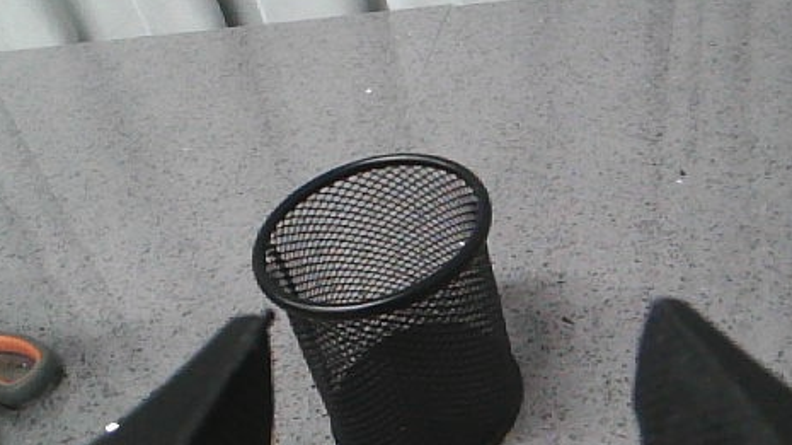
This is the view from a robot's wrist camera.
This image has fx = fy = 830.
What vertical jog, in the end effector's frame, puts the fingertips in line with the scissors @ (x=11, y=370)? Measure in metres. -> 0.179 down
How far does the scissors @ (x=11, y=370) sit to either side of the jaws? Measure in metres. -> 0.216 to the left
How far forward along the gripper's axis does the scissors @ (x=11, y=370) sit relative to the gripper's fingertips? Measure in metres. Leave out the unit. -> 0.251
